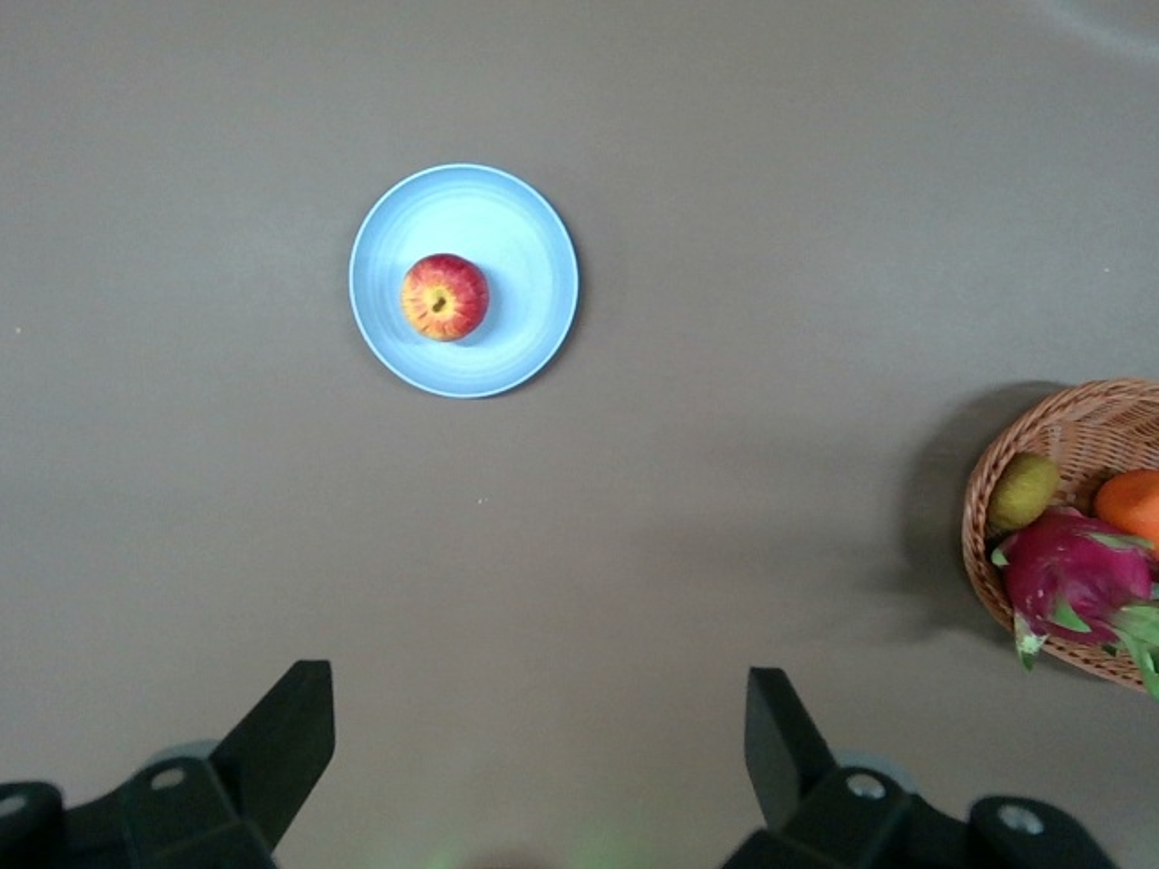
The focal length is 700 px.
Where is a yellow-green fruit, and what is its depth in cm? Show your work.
Position in the image: (1024, 489)
Opposite edges: (1005, 529), (1041, 456)
Apparent span = √((1041 − 1005)² + (529 − 456)²) = 81 px
Physical span ≈ 6.9 cm
Distance from the camera = focal length × physical span / apparent span = 700 × 6.9 / 81 = 59.6 cm
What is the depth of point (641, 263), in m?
0.63
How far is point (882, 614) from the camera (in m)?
0.67
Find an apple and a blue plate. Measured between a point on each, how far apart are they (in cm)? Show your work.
Apple: pixel (444, 285), depth ≈ 56.3 cm
Blue plate: pixel (464, 209), depth ≈ 61.1 cm
Difference in the image plane ≈ 7.8 cm
Depth difference = 61.1 − 56.3 = 4.8 cm
Distance = √(difference in the image plane² + depth difference²) = √(7.8² + 4.8²) = 9.2 cm
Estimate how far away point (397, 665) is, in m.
0.68
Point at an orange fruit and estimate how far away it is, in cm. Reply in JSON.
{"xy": [1129, 496], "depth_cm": 58.4}
